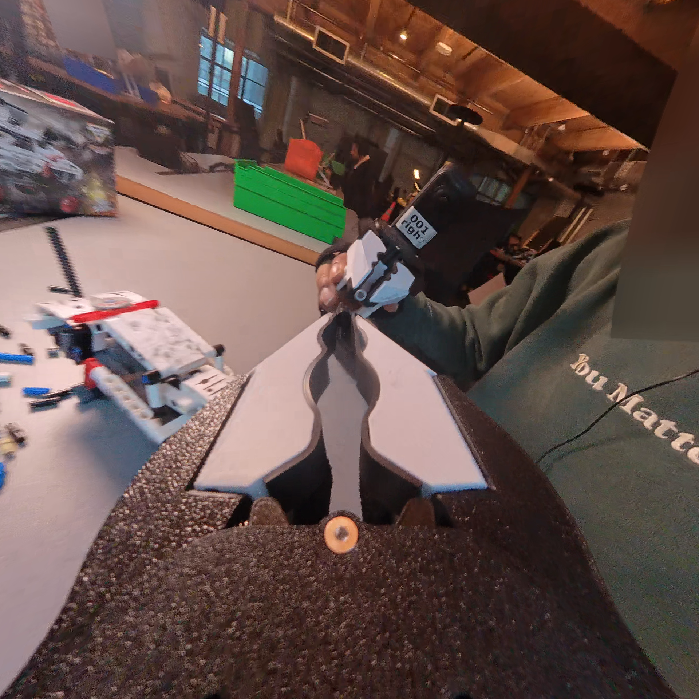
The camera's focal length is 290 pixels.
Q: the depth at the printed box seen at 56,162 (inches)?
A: Approximately 16.2 inches
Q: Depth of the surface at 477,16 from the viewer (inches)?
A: Approximately 116.0 inches
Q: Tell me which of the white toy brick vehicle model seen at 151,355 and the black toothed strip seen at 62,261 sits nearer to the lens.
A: The white toy brick vehicle model
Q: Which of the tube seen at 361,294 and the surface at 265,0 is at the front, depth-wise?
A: The tube seen at 361,294
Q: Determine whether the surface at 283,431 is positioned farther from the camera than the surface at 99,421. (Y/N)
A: N
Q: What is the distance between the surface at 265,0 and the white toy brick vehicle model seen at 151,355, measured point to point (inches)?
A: Approximately 246.3 inches
